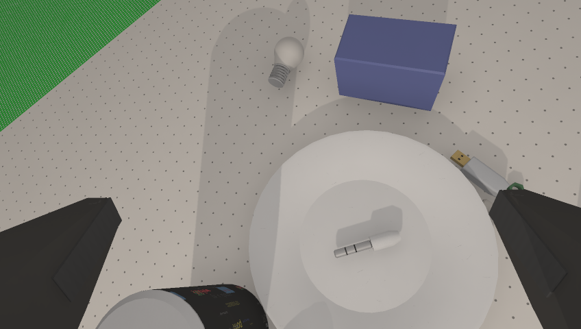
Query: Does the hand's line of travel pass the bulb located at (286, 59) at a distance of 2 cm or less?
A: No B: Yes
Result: A
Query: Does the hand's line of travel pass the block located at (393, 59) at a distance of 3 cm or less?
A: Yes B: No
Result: B
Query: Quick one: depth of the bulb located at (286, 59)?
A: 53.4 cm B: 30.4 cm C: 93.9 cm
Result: B
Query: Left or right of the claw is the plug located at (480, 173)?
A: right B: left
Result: A
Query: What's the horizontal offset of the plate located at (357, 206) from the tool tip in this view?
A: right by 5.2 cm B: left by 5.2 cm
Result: A
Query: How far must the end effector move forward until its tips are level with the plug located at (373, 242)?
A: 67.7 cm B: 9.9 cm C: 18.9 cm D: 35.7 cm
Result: B
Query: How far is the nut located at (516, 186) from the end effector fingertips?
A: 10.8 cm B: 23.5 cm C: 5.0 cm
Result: B
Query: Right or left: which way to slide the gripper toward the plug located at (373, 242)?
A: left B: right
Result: B
